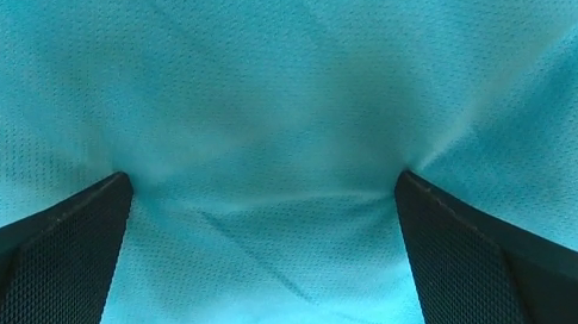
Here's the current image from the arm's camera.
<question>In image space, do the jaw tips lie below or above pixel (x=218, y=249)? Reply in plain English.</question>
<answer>In the image, the jaw tips are above pixel (x=218, y=249).</answer>
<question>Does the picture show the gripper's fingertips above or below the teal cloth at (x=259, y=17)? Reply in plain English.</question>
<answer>In the picture, the gripper's fingertips are below the teal cloth at (x=259, y=17).</answer>
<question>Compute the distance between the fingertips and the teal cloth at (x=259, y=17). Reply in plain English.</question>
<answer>Close to 2 inches.</answer>
